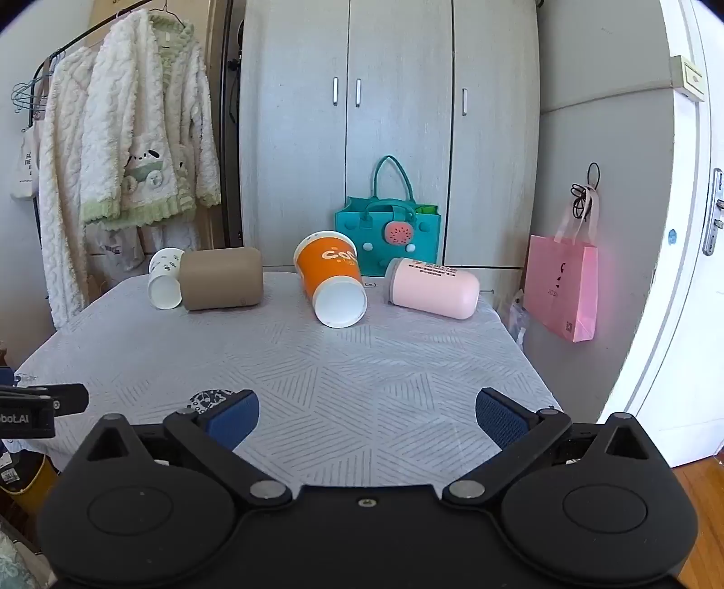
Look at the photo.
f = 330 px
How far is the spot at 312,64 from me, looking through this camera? The spot at 312,64 sits 83.6 centimetres from the camera.
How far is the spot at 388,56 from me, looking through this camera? The spot at 388,56 sits 84.1 centimetres from the camera.
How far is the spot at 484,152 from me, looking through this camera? The spot at 484,152 sits 100.4 centimetres from the camera.
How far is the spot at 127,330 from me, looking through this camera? The spot at 127,330 sits 34.3 centimetres from the camera.
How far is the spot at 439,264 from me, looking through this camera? The spot at 439,264 sits 116.9 centimetres from the camera.
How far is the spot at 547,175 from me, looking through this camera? The spot at 547,175 sits 100.7 centimetres from the camera.
